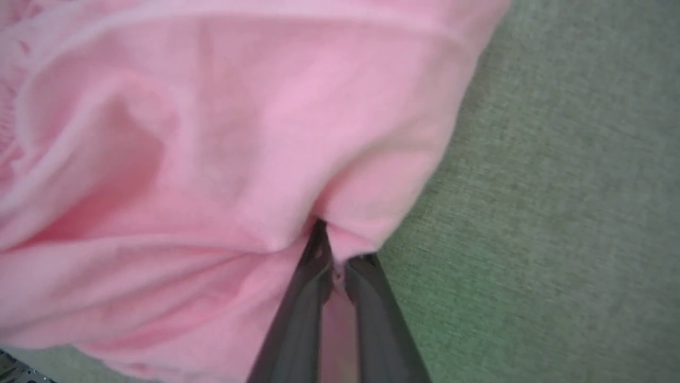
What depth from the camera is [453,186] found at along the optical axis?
94 millimetres

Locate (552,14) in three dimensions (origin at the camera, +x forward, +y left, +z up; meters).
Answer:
(0.096, -0.082, 0.067)

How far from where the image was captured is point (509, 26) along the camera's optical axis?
0.313 ft

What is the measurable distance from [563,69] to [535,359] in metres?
0.111

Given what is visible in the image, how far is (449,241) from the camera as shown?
0.313 feet

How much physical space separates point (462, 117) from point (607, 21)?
0.073m

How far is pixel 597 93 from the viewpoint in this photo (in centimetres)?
9.4

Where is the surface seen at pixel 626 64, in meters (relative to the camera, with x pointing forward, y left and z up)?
(0.094, -0.112, 0.049)

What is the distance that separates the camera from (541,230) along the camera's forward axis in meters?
0.093

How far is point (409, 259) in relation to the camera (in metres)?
0.097

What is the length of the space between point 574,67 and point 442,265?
90 mm

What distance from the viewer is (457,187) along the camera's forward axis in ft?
0.309

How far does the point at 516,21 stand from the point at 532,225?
0.077 meters

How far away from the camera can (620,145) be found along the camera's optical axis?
93 mm

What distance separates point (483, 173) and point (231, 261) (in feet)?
0.320

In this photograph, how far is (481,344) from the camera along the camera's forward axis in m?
0.098

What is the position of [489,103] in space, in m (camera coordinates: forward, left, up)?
(0.094, -0.055, 0.031)
